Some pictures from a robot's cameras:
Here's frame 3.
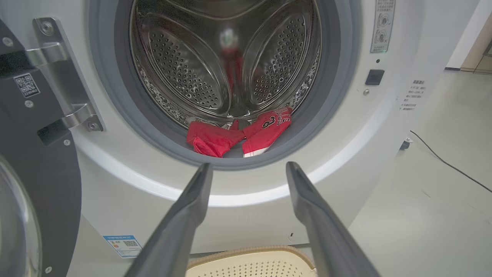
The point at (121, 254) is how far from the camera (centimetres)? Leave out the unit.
41.9
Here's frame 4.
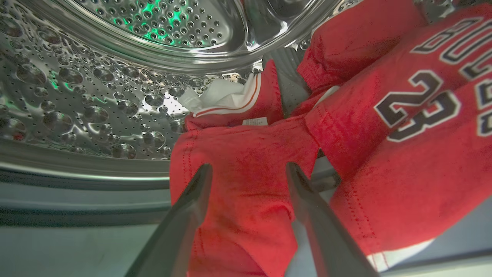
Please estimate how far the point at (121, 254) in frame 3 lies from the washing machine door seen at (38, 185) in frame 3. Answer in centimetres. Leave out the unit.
32.9
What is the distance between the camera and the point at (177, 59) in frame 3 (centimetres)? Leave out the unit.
49.6
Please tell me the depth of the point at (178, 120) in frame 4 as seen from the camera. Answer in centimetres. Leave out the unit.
28.4
